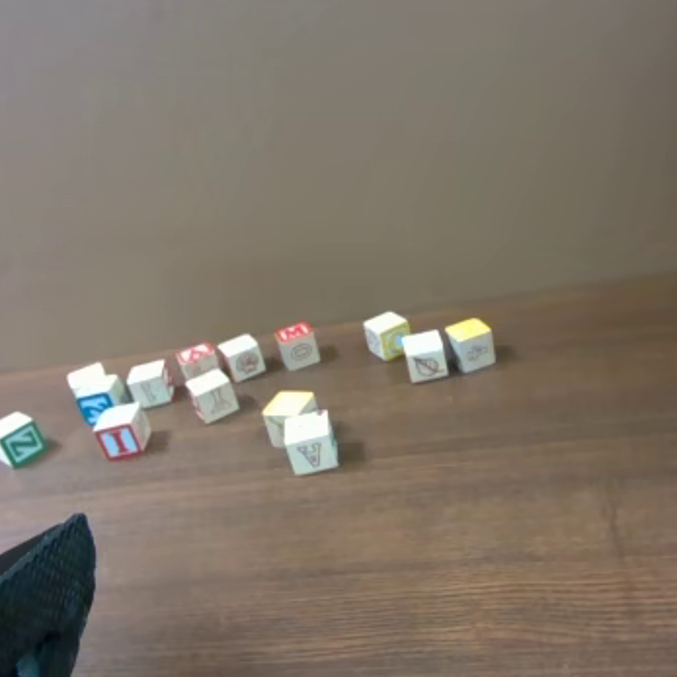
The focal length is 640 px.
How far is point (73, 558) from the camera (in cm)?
8.9
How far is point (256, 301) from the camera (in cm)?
64.9
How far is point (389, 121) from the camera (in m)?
0.563
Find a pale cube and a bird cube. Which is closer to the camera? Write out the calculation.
Pale cube: at (291, 404), depth ~ 46.1 cm
Bird cube: at (12, 434), depth ~ 50.9 cm
Compare the depths: 46.1 < 50.9
Answer: pale cube
